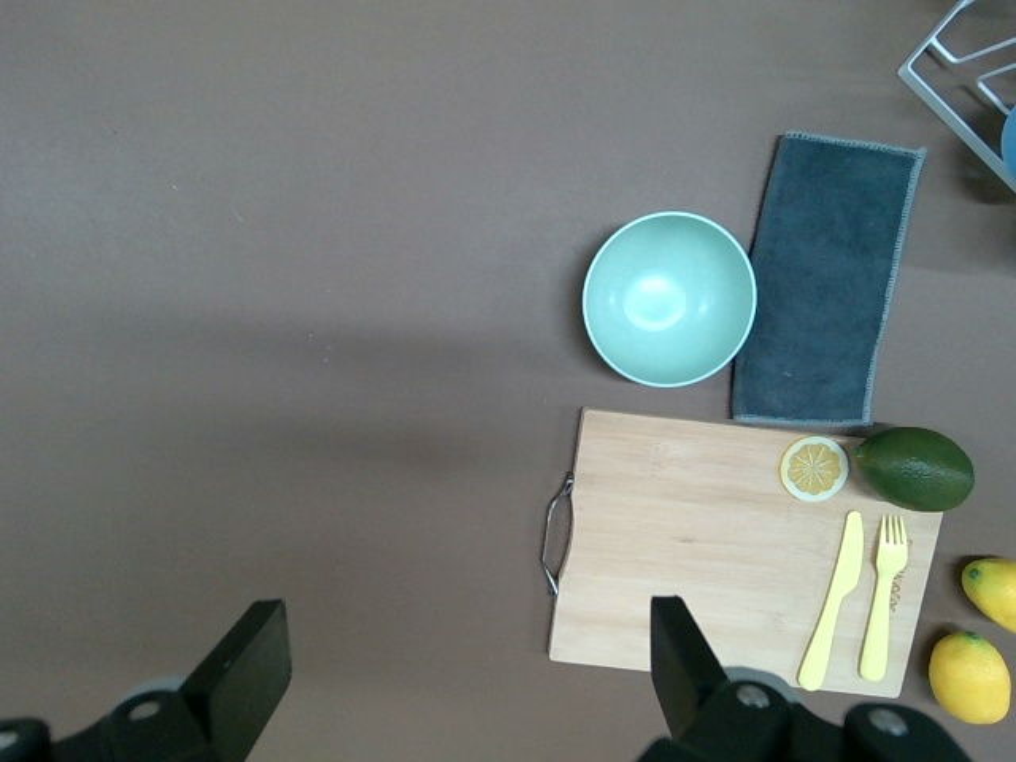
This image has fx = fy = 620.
Grasp planning: width of the slice? About 6.0 centimetres.
Give me the depth of the pale grained wooden board. It's about 53.6 centimetres away.
